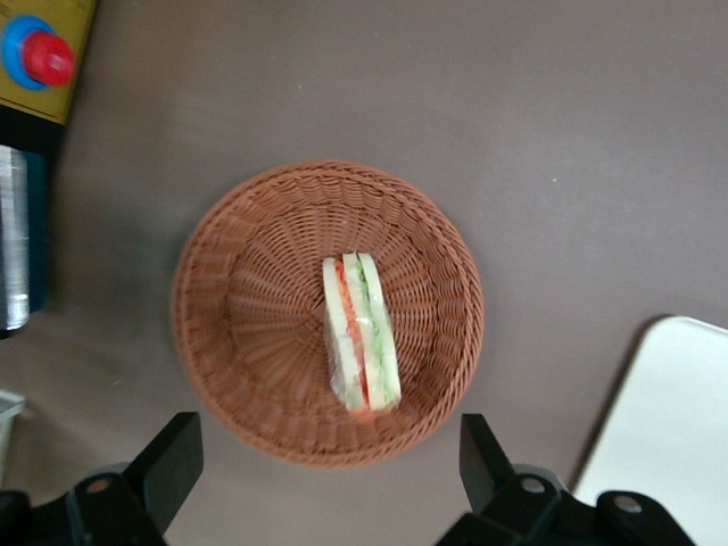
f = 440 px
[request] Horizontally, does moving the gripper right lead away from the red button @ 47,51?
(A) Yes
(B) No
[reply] A
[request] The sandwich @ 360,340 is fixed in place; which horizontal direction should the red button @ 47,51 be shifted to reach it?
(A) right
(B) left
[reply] A
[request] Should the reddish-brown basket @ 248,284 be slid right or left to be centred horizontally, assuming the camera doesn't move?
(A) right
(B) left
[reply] A
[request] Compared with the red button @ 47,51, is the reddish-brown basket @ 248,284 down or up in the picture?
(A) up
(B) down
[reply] B
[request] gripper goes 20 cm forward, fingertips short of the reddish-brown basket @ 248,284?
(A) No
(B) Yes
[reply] B
